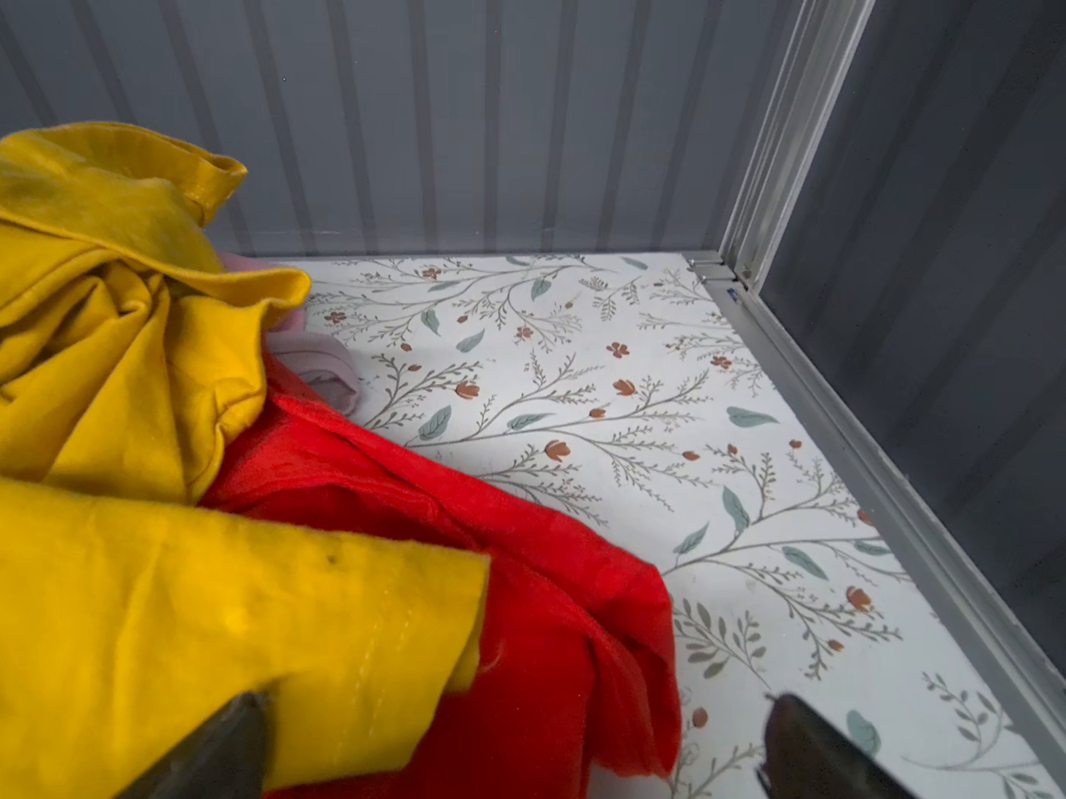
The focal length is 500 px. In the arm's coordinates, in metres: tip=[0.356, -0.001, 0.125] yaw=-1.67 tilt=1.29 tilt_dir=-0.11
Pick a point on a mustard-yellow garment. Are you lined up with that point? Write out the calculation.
Mustard-yellow garment: pixel (60, 541)
Going straight down, the gripper lands at: (504, 798)
Gap right in the picture: about -0.098 m
Gap up in the picture: about 0.030 m
Picture right, in the arm's axes = (cos(yaw), sin(yaw)) = (cos(-1.67), sin(-1.67)) = (-0.099, -0.995)
Picture up, in the arm's axes = (-sin(yaw), cos(yaw)) = (0.995, -0.099)
Move = gap right * picture right + gap up * picture up = -0.098 * (-0.099, -0.995) + 0.030 * (0.995, -0.099) = (0.040, 0.095) m
New position = tip + move = (0.356, -0.001) + (0.040, 0.095) = (0.396, 0.094) m
Distance to move = sqrt(0.040^2 + 0.095^2) = 0.103 m
Lined up (within 0.02 m)? 0.103 >= 0.02, so no
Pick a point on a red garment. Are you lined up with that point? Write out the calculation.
Red garment: pixel (447, 735)
Going straight down, the gripper lands at: (504, 798)
Gap right in the picture: about -0.015 m
Gap up in the picture: about 0.013 m
Picture right, in the arm's axes = (cos(yaw), sin(yaw)) = (cos(-1.67), sin(-1.67)) = (-0.099, -0.995)
Picture up, in the arm's axes = (-sin(yaw), cos(yaw)) = (0.995, -0.099)
Move = gap right * picture right + gap up * picture up = -0.015 * (-0.099, -0.995) + 0.013 * (0.995, -0.099) = (0.014, 0.014) m
New position = tip + move = (0.356, -0.001) + (0.014, 0.014) = (0.370, 0.013) m
Distance to move = sqrt(0.014^2 + 0.014^2) = 0.01980 m
Lined up (within 0.02 m)? 0.01980 < 0.02, so yes
